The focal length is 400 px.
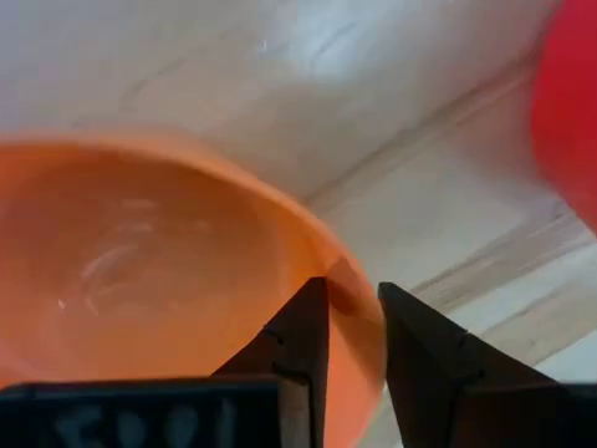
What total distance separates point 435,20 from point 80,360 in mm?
145

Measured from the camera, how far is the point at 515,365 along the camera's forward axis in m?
0.062

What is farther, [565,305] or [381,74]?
[565,305]

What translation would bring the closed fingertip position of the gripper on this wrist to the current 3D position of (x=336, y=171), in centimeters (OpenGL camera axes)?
(-0.5, 3.6, -1.0)

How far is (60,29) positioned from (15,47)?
0.010 metres

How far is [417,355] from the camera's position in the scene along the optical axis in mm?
72

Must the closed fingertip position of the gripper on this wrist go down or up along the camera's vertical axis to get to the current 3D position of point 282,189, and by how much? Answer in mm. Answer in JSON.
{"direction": "up", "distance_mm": 30}

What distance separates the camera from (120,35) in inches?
3.62

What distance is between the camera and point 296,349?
0.068m

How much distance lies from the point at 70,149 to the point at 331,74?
0.223 feet

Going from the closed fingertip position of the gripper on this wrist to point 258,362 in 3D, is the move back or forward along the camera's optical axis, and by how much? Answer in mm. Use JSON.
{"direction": "back", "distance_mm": 45}

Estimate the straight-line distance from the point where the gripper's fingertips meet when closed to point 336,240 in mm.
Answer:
21

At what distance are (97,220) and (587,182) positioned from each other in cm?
12.7

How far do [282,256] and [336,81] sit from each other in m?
0.054

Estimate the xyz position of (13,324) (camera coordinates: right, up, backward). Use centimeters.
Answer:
(-8.3, -2.9, -12.1)

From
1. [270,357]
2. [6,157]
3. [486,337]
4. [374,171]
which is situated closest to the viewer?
[270,357]

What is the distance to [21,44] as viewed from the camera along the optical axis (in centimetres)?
8.9

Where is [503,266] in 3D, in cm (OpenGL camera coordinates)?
(7.9, -1.7, -15.1)

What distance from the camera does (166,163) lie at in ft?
0.349

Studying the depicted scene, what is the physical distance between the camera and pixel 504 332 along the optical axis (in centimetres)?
17.1

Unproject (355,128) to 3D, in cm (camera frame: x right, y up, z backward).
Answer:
(1.6, 2.7, -11.3)

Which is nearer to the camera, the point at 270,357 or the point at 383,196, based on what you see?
the point at 270,357

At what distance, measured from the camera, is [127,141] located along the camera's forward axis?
10.1 centimetres

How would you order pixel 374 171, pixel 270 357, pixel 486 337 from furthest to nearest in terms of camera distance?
pixel 486 337 > pixel 374 171 > pixel 270 357

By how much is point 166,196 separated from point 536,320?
0.162m

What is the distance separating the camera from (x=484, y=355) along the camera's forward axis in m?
0.065

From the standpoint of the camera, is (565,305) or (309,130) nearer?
(309,130)
